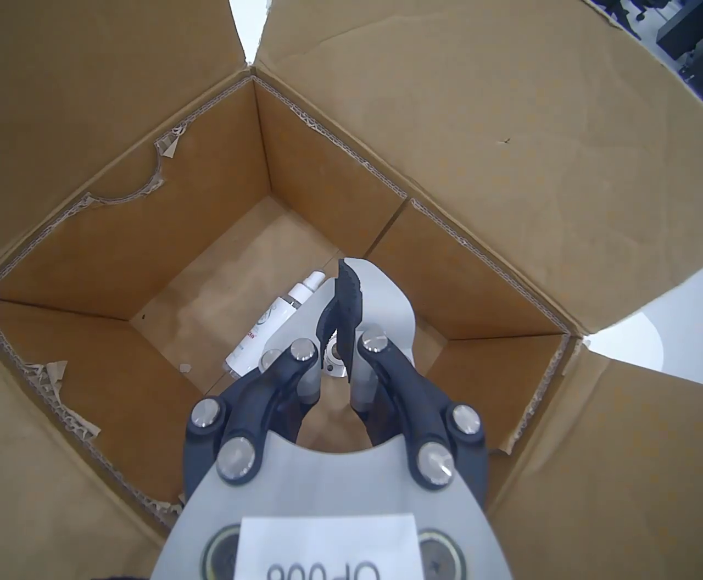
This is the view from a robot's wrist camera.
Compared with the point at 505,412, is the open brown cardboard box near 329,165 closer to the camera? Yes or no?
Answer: no
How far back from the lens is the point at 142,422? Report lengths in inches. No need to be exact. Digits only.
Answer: 7
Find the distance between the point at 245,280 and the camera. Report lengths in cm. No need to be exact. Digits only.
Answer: 30
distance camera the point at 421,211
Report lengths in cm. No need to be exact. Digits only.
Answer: 18
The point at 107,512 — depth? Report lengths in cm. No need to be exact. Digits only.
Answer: 11
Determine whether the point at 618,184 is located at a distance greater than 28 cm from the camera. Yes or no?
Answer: no
